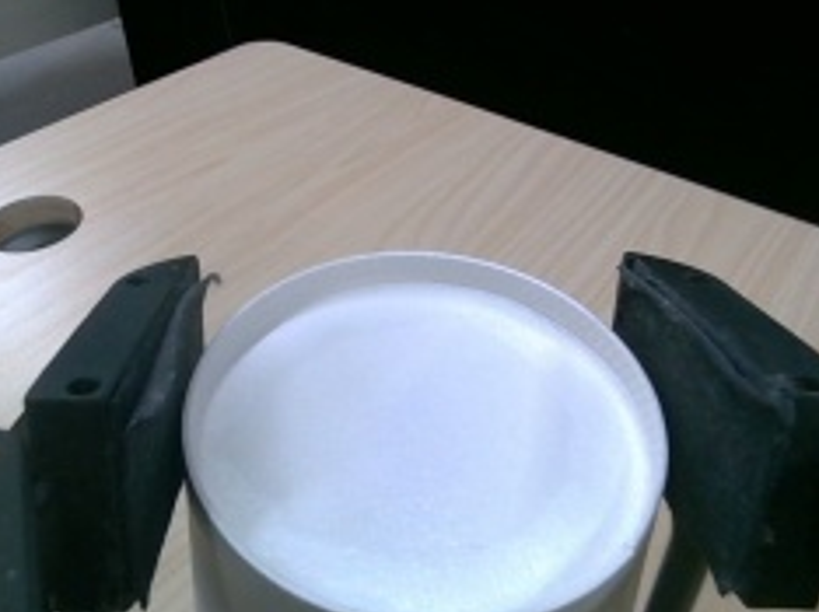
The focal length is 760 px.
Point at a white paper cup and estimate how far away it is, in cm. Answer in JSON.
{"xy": [425, 431], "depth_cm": 8.4}
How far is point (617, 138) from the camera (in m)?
1.083
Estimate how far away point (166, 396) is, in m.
0.082
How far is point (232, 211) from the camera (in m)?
0.389
